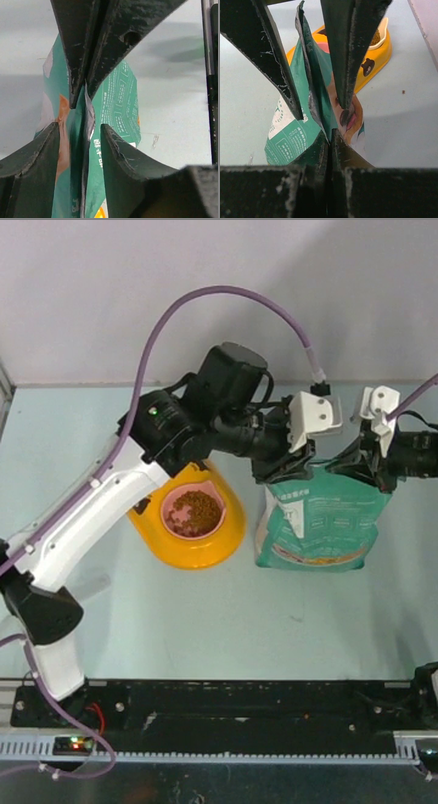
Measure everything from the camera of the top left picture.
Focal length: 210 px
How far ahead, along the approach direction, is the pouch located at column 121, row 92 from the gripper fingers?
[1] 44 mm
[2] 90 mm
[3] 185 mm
[2] 90 mm
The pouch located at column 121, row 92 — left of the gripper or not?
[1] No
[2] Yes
[1] No
